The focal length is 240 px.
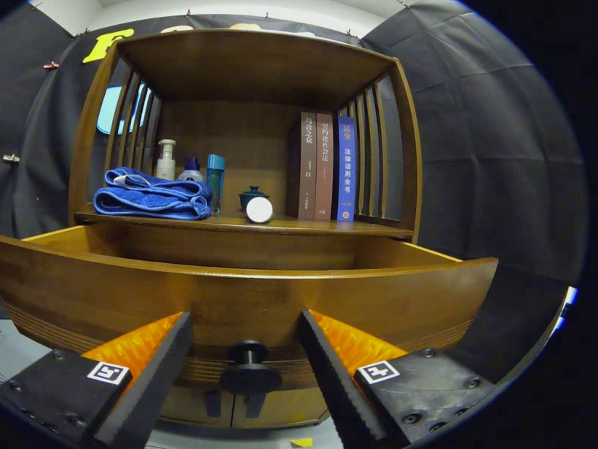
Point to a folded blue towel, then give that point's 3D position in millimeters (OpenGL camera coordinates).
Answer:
(150, 197), at (-206, 43, -286)

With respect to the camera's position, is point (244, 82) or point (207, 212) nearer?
point (207, 212)

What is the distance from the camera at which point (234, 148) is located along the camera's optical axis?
1.997 ft

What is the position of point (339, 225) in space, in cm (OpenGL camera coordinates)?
(6.8, -0.2, -39.2)

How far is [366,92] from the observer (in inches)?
18.89

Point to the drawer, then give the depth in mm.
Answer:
(241, 291), 131 mm

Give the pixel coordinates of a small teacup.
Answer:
(253,194)

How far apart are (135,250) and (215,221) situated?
18.0 centimetres

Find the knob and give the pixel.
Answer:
[250,372]

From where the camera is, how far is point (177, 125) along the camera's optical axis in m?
0.559

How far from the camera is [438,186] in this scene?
32.43 inches

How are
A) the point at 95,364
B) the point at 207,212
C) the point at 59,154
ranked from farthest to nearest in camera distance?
the point at 59,154
the point at 207,212
the point at 95,364

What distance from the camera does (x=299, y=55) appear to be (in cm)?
35.7

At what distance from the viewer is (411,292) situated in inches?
6.37

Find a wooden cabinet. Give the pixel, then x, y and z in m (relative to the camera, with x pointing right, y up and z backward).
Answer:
[248, 73], at (-0.091, 0.394, -0.431)

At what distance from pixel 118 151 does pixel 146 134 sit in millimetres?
125

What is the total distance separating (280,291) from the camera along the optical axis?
137 millimetres

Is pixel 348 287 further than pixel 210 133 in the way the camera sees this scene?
No

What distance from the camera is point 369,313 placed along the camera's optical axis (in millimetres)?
155

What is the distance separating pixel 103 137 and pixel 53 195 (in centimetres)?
42.2

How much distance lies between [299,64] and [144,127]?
0.401 m

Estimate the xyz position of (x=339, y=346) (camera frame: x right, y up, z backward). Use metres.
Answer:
(0.023, -0.068, -0.102)
